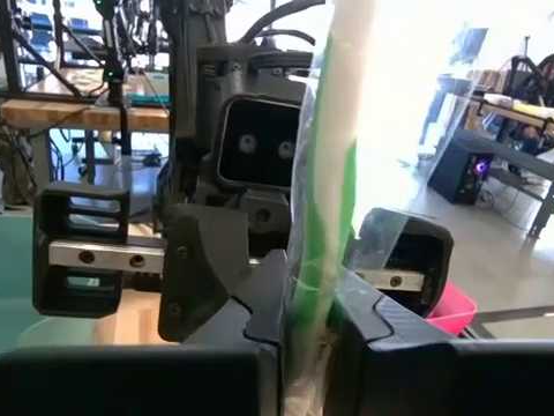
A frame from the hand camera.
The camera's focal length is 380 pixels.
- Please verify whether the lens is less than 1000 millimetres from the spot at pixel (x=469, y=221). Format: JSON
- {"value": false}
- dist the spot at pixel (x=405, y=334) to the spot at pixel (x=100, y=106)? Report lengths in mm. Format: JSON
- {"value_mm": 1497}
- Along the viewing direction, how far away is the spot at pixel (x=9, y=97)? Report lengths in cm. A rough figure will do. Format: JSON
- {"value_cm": 132}
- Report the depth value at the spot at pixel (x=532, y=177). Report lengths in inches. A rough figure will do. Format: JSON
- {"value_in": 121}
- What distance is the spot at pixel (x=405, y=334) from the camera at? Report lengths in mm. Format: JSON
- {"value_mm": 62}
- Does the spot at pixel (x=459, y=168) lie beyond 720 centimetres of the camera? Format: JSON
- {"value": false}
